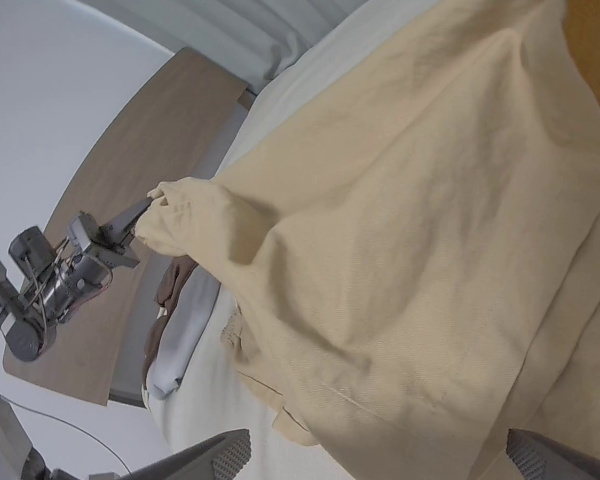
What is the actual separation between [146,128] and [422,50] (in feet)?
4.112

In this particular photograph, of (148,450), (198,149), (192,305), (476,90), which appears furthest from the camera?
(198,149)

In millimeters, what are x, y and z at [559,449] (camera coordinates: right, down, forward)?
(66, 54, 38)

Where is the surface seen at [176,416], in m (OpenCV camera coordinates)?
(-0.239, 0.296, 0.431)

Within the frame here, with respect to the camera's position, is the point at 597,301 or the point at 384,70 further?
the point at 384,70

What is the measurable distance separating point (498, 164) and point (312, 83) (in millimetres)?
675

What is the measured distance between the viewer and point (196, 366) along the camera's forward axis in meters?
0.427

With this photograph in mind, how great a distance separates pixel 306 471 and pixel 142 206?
34.0 cm

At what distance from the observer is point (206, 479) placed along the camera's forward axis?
61 mm

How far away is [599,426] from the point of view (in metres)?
0.044

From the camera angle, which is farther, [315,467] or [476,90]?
[315,467]

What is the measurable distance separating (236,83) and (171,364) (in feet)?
4.449

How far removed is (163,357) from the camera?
19.24 inches

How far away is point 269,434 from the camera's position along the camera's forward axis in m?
0.209

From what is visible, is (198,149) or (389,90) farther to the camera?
(198,149)

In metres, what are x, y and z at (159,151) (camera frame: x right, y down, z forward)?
(-0.573, -0.363, 1.108)

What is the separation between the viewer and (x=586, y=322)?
66 mm

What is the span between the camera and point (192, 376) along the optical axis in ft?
1.391

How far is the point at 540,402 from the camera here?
0.215 feet

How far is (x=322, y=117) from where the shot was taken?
0.181 m

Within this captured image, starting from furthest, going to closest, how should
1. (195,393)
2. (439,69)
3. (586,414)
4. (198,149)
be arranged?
(198,149)
(195,393)
(439,69)
(586,414)

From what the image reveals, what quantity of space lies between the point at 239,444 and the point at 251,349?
7.93 inches

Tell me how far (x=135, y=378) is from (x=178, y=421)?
0.587m
